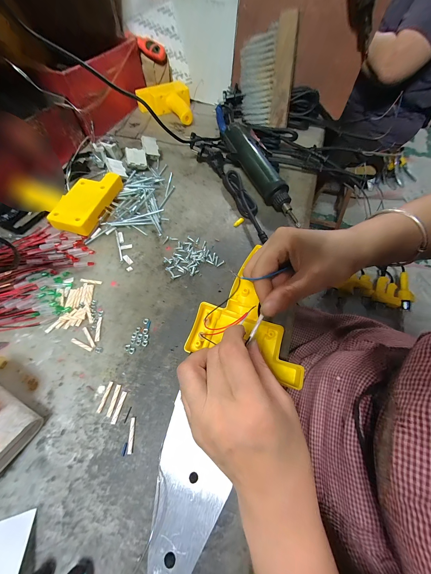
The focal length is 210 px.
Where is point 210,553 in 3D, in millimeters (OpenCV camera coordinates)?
(-4, 214, 172)

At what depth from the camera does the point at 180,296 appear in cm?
29.1

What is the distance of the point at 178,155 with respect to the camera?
1.532 feet

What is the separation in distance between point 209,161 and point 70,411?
450mm

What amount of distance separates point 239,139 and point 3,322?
46.3 cm

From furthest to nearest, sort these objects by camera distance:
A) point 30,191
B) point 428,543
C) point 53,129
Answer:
point 53,129
point 30,191
point 428,543

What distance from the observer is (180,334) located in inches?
10.39

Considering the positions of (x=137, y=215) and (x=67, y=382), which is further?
(x=137, y=215)

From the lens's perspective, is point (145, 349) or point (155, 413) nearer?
point (155, 413)

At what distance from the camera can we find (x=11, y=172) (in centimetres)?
38.1

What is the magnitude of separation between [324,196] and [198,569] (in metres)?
1.809

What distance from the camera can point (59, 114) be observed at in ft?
1.346

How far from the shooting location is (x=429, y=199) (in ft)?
0.824

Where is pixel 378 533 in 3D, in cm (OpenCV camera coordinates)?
(18.1, 27.5, 23.9)

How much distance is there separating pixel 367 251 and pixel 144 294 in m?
0.257

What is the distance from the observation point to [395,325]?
41.82 inches

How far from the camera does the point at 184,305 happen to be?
0.932 ft

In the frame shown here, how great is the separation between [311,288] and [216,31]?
0.628m

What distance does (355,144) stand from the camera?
1.783 feet

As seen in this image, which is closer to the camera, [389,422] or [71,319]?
[389,422]

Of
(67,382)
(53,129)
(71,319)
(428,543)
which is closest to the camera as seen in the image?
(428,543)

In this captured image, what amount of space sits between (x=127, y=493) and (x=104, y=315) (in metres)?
0.183

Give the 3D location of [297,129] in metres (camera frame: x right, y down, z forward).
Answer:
(0.202, -0.388, 0.527)
